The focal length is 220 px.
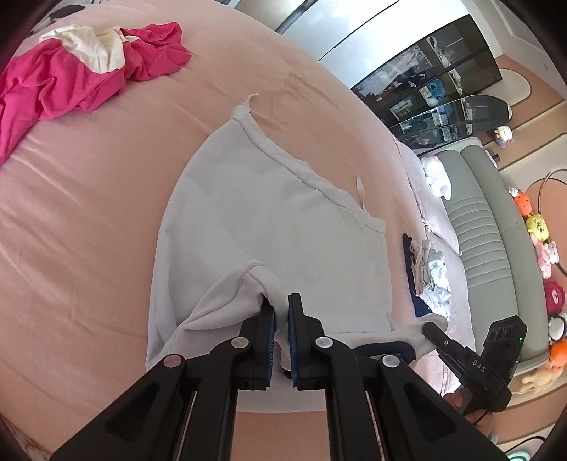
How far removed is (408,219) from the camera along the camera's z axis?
2.123 ft

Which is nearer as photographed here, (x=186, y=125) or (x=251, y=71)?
(x=186, y=125)

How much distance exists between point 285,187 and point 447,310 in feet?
1.858

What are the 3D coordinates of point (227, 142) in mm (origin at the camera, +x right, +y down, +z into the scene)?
(-66, -123, 244)

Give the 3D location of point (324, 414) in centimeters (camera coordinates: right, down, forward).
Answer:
(5.3, 20.9, 20.1)

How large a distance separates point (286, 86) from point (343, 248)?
16.49 inches

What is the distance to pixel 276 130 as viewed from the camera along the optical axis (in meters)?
0.338

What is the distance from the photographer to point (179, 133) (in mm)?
215

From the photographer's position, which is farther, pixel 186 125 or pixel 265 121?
pixel 265 121

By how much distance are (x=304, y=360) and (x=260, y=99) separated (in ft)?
1.371

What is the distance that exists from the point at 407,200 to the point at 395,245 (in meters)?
0.365

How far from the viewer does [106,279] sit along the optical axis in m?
0.127

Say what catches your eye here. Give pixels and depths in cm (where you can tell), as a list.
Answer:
- crumpled pink garment [71, 78]
- pink bed [89, 213]
- pale grey T-shirt [269, 220]: 25.2 cm
- grey sofa [489, 227]

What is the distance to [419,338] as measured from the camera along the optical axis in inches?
8.26

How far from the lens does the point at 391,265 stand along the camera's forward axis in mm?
436

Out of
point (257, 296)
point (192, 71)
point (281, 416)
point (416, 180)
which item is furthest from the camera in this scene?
point (416, 180)

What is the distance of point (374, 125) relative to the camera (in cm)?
89.1

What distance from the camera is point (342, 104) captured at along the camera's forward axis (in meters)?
0.675
